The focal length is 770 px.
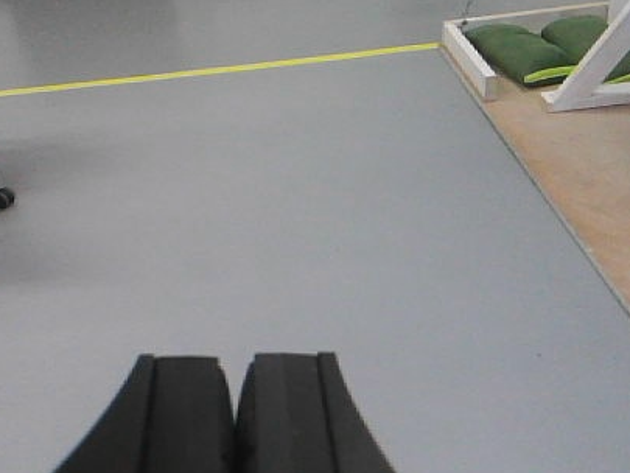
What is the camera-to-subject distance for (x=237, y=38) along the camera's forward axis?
306.2 cm

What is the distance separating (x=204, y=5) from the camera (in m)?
3.497

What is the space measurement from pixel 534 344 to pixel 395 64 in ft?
4.759

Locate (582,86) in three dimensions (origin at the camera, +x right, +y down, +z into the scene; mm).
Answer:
(722, -411, 2183)

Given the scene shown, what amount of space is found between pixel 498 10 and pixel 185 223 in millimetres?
1808

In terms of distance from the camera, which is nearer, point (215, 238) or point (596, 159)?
point (215, 238)

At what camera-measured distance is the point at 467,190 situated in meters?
1.927

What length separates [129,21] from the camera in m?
3.385

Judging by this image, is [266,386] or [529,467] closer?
[266,386]

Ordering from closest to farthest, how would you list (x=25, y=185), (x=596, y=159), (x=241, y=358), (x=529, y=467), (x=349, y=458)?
(x=349, y=458)
(x=529, y=467)
(x=241, y=358)
(x=596, y=159)
(x=25, y=185)

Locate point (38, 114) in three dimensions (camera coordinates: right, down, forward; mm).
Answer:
(-949, -420, 2559)

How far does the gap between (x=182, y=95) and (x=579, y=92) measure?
123.8cm

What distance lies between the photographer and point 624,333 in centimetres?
146.1

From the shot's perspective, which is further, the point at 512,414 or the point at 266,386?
the point at 512,414

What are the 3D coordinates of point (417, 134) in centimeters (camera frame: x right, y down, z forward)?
(28.6, -28.8, 220.1)

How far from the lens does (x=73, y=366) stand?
1465 millimetres

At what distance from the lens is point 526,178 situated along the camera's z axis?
76.73 inches

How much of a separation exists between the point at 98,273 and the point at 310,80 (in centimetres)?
118.5

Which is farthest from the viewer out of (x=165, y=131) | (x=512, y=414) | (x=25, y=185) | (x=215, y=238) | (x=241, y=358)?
(x=165, y=131)

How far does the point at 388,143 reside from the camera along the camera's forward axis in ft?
7.110

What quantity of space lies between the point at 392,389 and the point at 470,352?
0.170 meters

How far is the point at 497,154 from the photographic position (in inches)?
81.33

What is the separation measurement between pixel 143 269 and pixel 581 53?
1497 millimetres
